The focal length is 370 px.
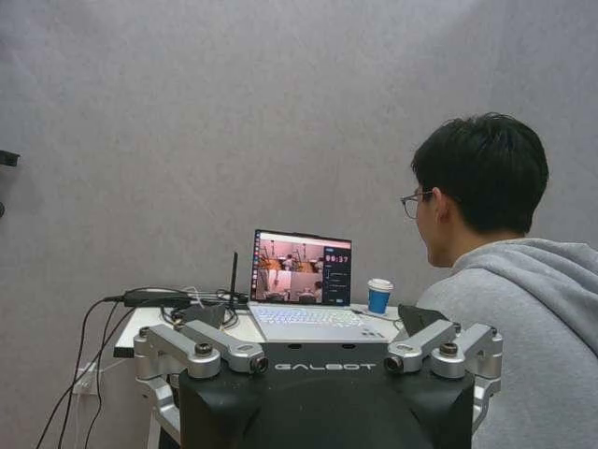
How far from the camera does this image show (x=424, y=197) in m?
0.61

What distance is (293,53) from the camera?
4.373 feet

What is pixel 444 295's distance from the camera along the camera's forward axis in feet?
1.48

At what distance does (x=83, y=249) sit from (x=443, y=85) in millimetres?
1489

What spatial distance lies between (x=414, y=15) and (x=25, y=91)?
1.41 m

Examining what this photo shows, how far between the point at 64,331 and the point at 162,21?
109.5 cm

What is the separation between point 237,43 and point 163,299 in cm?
90.4

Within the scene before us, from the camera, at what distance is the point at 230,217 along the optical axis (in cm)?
133.1

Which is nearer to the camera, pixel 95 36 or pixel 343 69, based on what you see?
pixel 95 36

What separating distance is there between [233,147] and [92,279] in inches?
26.08

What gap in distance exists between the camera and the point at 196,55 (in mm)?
1256

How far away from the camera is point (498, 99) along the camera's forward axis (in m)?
1.50

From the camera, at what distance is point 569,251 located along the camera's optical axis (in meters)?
0.47

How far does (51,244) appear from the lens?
1.20 metres

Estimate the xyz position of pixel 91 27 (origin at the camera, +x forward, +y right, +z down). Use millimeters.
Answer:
(1174, -657, -645)

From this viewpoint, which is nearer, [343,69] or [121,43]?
[121,43]

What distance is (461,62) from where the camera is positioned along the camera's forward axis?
1493 mm

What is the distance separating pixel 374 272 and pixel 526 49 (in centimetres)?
103.9

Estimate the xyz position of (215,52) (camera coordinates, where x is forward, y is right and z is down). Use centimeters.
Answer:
(126.9, -27.5, -60.7)

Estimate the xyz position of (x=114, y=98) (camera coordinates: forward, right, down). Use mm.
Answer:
(1208, -597, -427)
